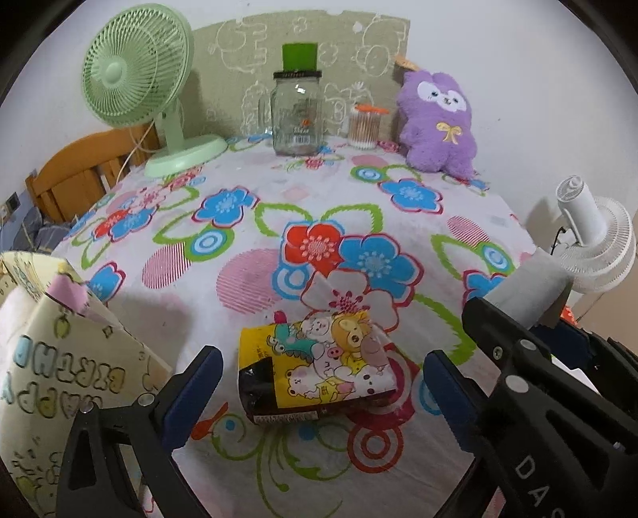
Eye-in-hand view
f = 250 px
Q1. Distance of the spot at pixel (197,417) from camera < 0.058 metres?
1. Yes 2. No
A1. 2

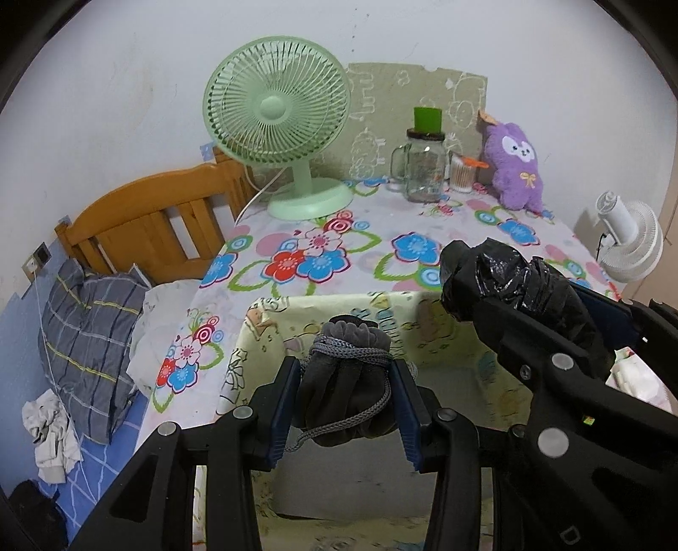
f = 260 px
Q2. Distance of the spot at pixel (352,242) from camera < 0.3 metres?
1. Yes 2. No
A2. 2

